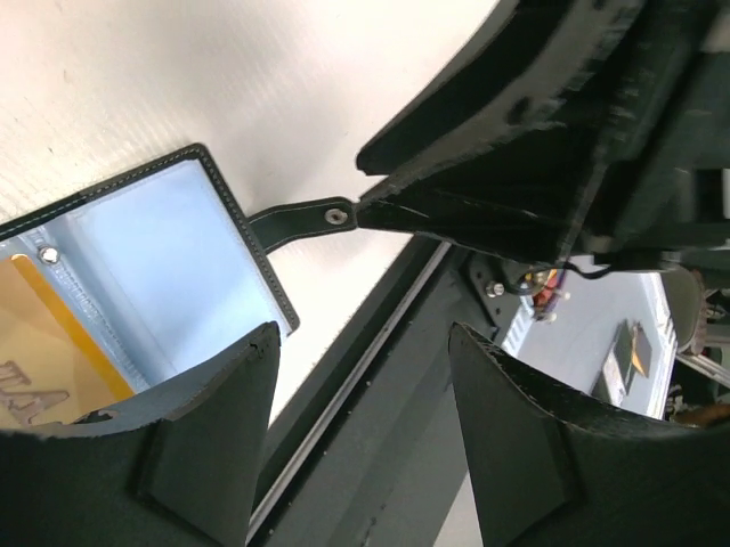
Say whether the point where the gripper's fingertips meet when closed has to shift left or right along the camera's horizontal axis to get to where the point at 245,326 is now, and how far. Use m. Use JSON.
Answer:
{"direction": "left", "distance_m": 0.053}

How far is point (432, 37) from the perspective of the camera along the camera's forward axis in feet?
1.078

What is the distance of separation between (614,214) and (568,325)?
0.367 metres

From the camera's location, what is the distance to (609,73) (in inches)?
4.37

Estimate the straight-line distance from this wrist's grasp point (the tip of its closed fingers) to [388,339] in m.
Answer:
0.148

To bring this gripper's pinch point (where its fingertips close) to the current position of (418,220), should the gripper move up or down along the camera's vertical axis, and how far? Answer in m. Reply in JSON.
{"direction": "up", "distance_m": 0.040}

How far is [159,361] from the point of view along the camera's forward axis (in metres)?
0.179

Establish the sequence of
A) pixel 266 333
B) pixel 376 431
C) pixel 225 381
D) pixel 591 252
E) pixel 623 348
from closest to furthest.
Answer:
1. pixel 225 381
2. pixel 266 333
3. pixel 591 252
4. pixel 376 431
5. pixel 623 348

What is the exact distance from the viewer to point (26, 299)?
149 millimetres

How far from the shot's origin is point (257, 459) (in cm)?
11.8

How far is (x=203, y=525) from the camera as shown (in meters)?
0.081

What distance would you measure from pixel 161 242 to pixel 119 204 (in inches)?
0.79

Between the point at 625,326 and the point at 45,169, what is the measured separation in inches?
26.17

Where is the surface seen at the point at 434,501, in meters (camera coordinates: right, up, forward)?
(0.047, -0.154, 0.310)

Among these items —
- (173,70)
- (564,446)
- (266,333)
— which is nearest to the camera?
(564,446)

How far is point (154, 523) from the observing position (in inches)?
2.63

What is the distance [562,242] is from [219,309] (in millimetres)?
138

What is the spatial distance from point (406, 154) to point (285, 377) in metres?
0.127

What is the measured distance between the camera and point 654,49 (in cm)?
9.7

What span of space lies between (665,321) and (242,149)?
2.702 feet

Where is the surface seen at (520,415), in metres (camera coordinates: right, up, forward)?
(0.027, -0.024, 0.079)

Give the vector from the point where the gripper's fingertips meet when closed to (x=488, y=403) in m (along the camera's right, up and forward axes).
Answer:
(0.029, -0.011, -0.049)

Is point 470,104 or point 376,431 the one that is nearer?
point 470,104

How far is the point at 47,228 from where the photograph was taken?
0.157m

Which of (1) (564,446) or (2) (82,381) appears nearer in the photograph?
(1) (564,446)

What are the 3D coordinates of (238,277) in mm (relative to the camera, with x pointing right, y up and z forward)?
(-56, 1, 197)

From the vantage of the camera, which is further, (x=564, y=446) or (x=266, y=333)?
(x=266, y=333)
